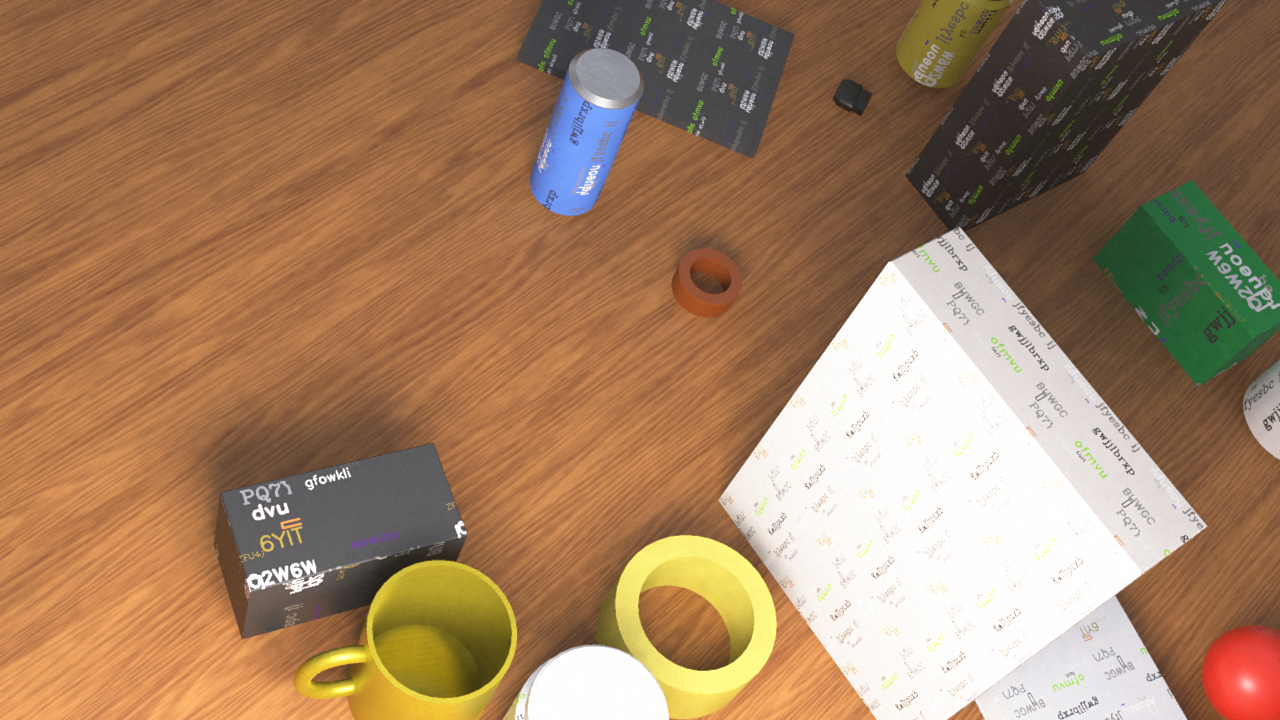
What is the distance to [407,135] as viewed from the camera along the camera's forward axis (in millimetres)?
1188

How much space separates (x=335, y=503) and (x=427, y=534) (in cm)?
5.7

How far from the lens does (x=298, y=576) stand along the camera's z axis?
912 mm

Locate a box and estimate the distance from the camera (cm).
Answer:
(949,489), 89.2 cm

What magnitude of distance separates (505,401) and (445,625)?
0.17 metres

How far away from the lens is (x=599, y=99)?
1078mm

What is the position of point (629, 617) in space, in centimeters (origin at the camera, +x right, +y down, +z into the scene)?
(-0.6, 15.8, 98.6)

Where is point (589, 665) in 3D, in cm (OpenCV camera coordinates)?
(-2.8, 16.9, 88.8)

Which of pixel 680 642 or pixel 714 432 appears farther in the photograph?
pixel 714 432

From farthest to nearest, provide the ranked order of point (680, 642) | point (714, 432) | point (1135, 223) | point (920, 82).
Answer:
point (920, 82) > point (1135, 223) > point (714, 432) > point (680, 642)

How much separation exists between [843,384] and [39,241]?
539 mm

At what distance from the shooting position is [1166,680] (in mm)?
1126

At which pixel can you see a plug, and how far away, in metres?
[851,97], 1.317 metres

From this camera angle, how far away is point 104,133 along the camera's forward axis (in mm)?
1117

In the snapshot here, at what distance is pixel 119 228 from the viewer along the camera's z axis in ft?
3.55

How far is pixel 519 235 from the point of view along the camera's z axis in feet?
3.83

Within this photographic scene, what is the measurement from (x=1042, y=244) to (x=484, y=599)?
60.6 cm

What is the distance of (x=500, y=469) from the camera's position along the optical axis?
3.504 feet

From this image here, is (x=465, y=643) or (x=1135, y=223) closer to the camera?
(x=465, y=643)
